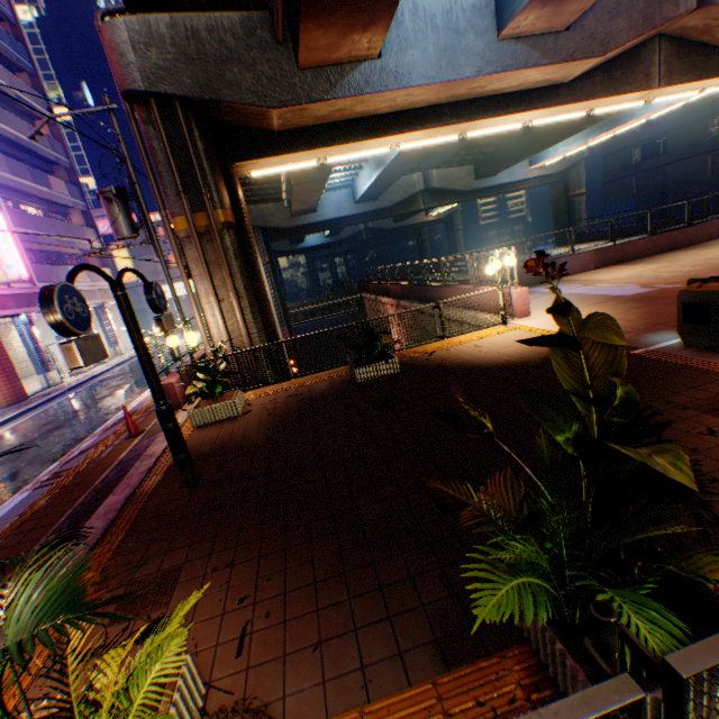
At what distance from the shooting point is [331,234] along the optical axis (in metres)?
52.6

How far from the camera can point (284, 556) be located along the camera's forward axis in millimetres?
3795

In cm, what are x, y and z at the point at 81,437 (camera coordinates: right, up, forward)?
(-830, -233, 1073)

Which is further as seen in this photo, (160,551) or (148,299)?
(148,299)

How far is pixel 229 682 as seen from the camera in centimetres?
269

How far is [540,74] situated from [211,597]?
14.3m

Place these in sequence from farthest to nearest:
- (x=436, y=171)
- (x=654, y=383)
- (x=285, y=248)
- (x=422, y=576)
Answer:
(x=285, y=248), (x=436, y=171), (x=654, y=383), (x=422, y=576)

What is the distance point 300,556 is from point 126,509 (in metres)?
3.33

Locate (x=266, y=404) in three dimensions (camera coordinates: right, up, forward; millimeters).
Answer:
(-2242, -1101, 8695)

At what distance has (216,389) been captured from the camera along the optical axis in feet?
27.2

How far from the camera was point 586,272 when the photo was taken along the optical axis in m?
17.5

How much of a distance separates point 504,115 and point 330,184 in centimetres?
1918

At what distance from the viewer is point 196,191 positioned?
31.1 feet

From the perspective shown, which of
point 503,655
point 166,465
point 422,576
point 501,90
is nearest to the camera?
point 503,655

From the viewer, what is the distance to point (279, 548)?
3.93 metres

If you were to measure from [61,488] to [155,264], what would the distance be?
38779 mm

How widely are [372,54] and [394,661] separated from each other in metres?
11.8

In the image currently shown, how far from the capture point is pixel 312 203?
2662cm

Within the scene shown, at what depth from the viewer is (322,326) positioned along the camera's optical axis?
64.9 meters

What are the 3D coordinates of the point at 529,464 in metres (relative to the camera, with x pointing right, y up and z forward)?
(2.07, -1.28, 4.38)

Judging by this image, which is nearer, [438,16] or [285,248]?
[438,16]

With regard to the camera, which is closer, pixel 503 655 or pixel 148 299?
pixel 503 655

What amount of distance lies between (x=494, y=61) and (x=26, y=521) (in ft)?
48.2
